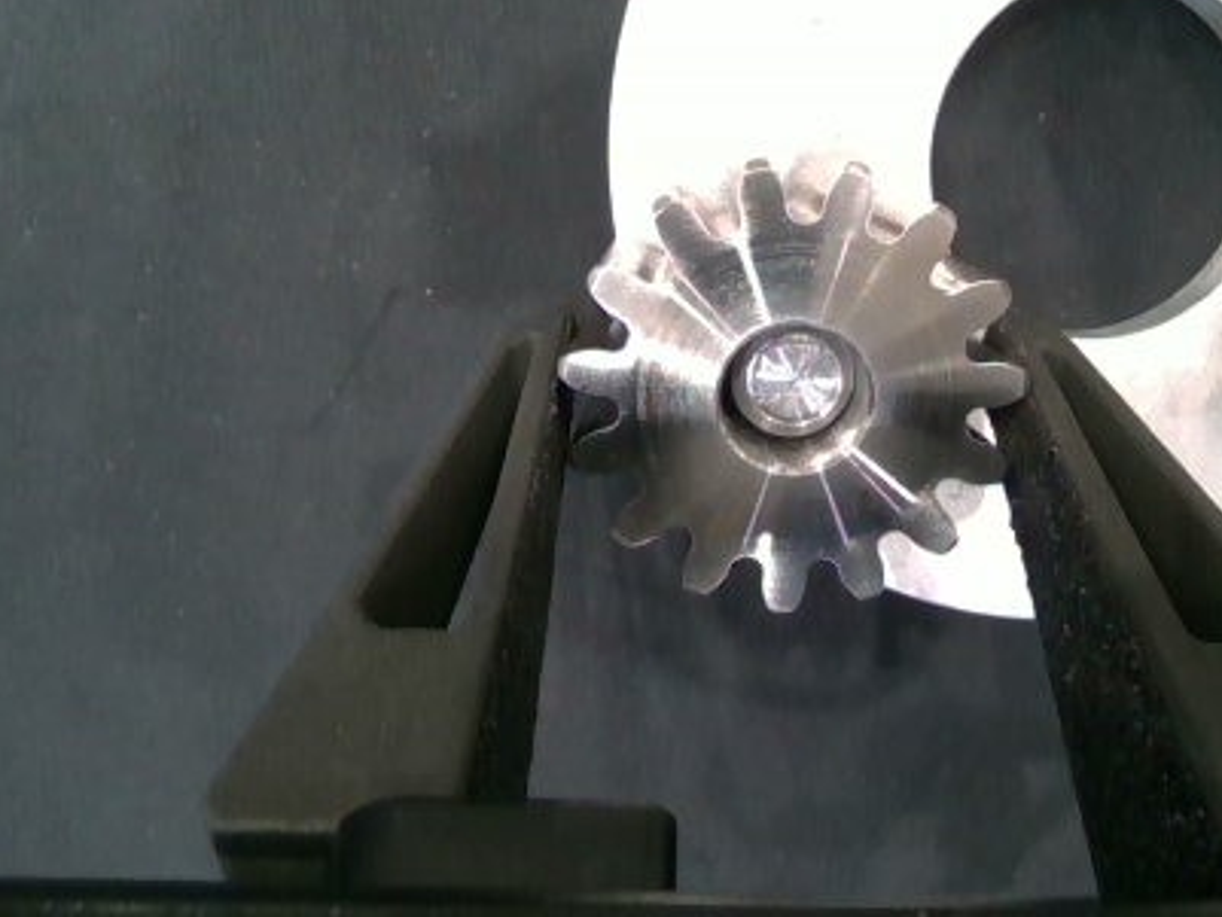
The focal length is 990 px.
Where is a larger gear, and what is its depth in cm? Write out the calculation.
Pixel: (793, 382)
Edges: (753, 162), (826, 558)
Apparent size = sqrt((826 - 753)^2 + (558 - 162)^2) = 403 px
Physical size: about 4.3 cm
Depth = focal length * physical size / apparent size = 990 * 4.3 / 403 = 10.6 cm
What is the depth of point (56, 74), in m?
0.131
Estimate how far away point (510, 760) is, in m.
0.080
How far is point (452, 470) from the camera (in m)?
0.093
